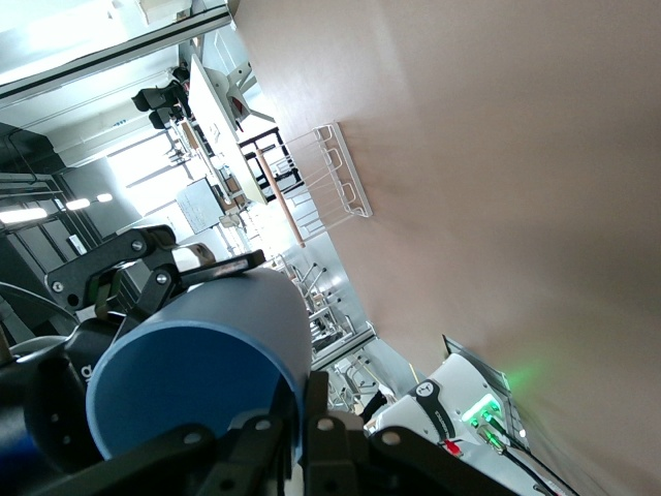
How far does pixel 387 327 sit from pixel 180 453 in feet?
4.113

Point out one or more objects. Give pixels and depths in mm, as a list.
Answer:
- cup [207,351]: 204 mm

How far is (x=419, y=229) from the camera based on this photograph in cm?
77.0

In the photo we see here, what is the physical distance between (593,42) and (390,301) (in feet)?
2.890

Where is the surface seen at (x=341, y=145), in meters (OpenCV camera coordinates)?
(0.018, -0.231, 0.885)

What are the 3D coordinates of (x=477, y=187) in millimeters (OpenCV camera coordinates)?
(201, -86, 555)

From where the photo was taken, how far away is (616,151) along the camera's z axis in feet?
1.164

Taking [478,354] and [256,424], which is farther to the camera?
[478,354]

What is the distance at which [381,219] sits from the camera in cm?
91.3

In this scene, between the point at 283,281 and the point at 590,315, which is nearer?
the point at 283,281

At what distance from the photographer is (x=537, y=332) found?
59.4 cm

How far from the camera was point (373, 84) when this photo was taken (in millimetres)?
661

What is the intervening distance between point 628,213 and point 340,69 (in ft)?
1.778

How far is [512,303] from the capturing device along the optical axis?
2.013ft

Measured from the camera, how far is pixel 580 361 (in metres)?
0.537

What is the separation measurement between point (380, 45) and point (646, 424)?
2.018ft

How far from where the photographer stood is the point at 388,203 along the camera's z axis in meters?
0.837

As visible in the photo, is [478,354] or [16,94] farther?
[16,94]
